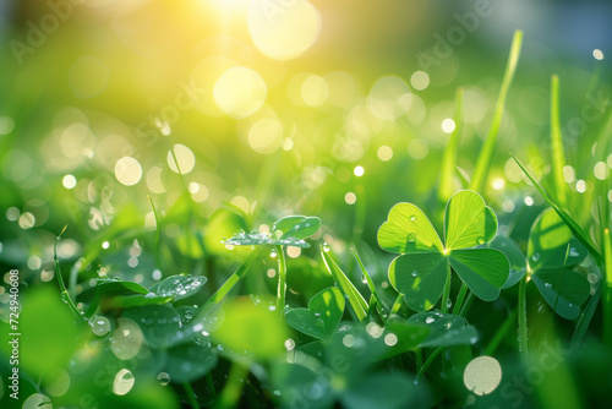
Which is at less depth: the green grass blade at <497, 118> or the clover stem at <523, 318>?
The clover stem sits closer.
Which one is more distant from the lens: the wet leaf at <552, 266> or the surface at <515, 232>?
I think the surface at <515, 232>.
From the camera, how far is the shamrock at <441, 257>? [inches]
Its depth is about 6.3 inches.
